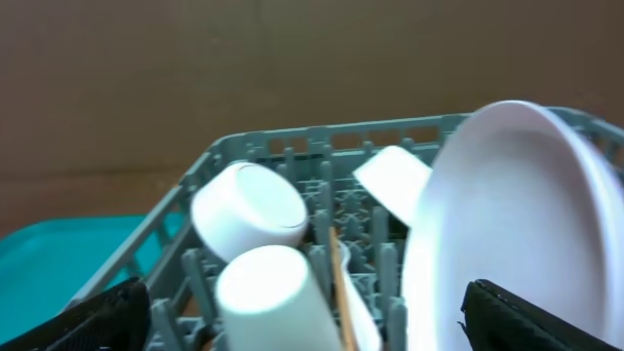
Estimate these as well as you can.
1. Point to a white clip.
Not in view
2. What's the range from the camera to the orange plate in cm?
Not in frame
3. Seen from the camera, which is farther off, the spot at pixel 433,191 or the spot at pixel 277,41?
spot at pixel 277,41
